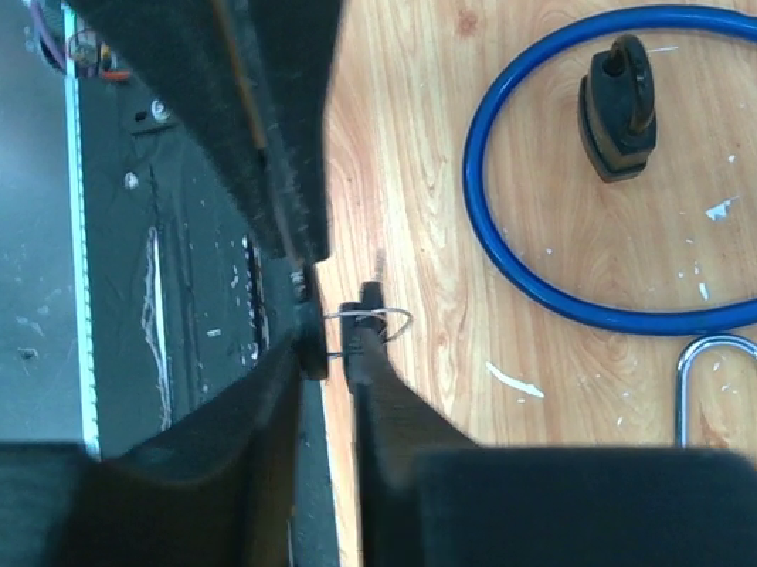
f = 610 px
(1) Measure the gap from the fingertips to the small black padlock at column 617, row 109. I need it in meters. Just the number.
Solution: 0.205
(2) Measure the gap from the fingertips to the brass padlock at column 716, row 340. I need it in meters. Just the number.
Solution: 0.240
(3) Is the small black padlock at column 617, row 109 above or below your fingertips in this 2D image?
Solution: above
